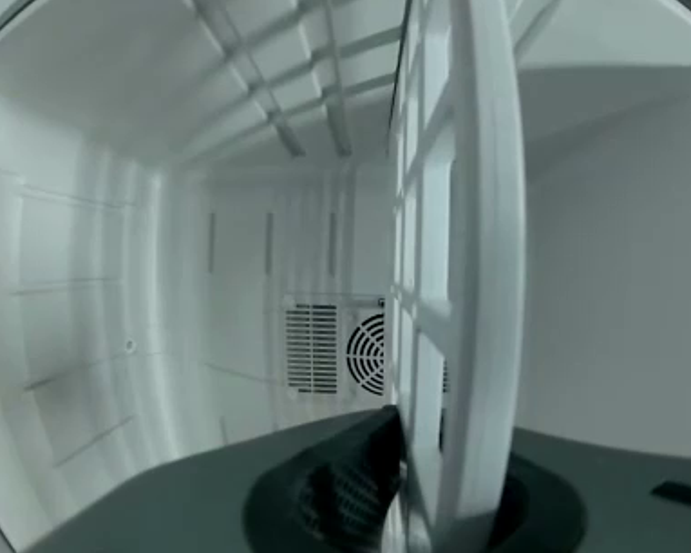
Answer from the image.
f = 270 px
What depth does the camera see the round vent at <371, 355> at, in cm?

Maybe 24.1 cm.

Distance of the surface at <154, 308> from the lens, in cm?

Somewhere near 27.1 cm.

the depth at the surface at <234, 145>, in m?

0.209 m or so.

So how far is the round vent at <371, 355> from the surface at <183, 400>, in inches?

~8.6 in

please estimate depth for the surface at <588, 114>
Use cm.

Approximately 10.3 cm.

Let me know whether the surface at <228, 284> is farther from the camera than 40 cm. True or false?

False

